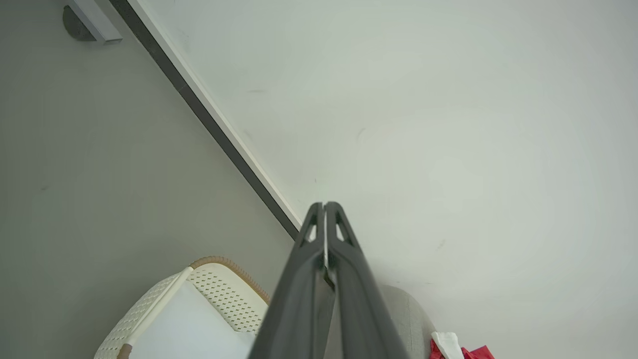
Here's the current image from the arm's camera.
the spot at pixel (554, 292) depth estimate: 72.8 cm
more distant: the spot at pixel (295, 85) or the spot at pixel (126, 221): the spot at pixel (295, 85)
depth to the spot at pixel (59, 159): 38.1 cm
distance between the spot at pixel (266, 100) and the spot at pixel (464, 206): 57.9 cm
